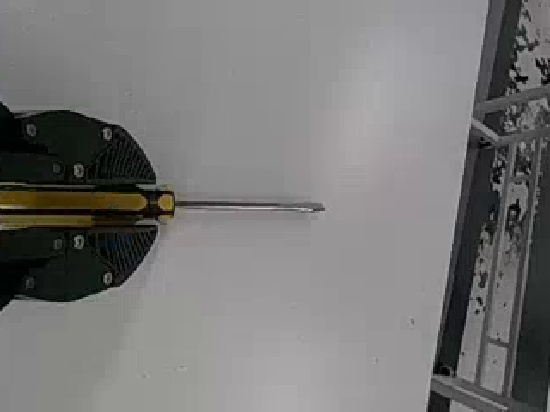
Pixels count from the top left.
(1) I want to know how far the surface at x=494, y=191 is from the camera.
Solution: about 63.5 inches
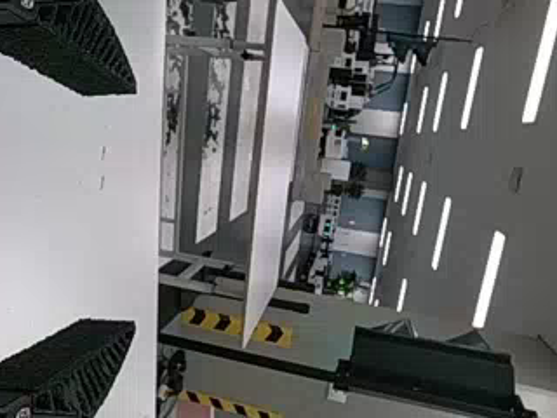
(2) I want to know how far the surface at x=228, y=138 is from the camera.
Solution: about 121.7 inches
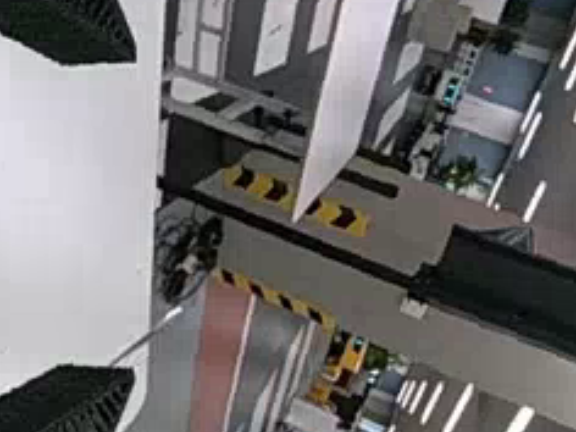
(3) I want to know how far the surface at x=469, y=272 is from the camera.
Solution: about 70.1 inches
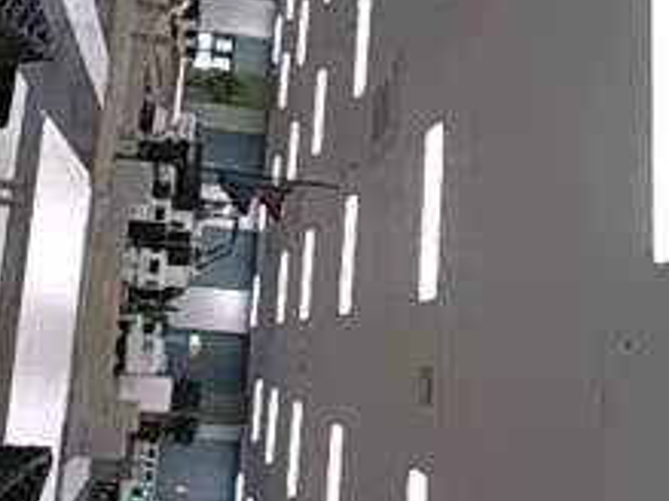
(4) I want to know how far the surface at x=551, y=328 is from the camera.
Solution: about 122.8 inches
